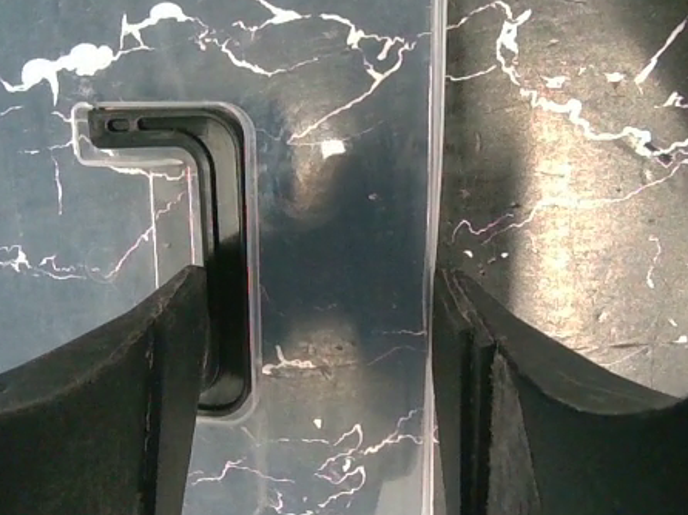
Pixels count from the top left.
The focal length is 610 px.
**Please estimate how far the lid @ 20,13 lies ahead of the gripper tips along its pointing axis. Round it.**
7 cm

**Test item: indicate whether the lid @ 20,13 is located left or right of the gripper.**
left

